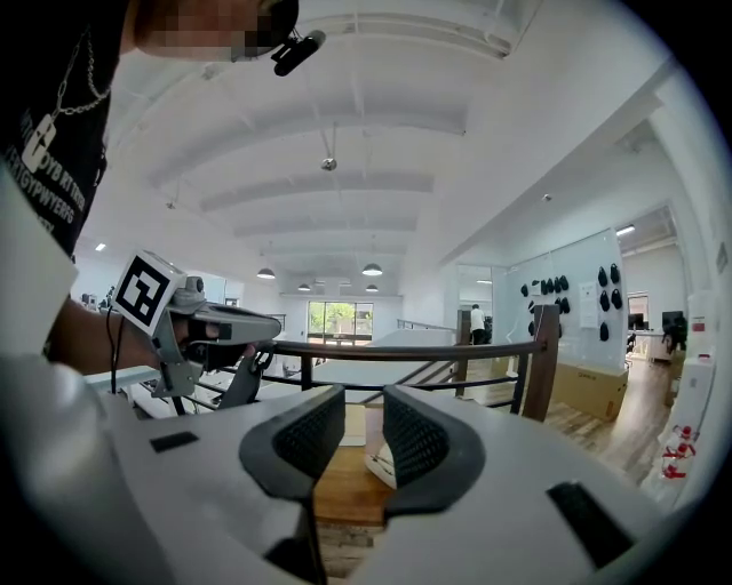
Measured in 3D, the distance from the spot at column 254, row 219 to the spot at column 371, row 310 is 4.33 m.
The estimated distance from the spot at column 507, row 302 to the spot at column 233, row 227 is 7.29 m.
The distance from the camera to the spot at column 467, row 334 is 2.18 m.
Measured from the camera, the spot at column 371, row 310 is 5.65 m away.
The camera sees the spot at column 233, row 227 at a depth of 4.06 m.
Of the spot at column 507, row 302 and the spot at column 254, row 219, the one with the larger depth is the spot at column 254, row 219.
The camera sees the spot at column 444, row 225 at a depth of 2.54 m.
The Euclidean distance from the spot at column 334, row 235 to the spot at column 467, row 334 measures 4.03 m.
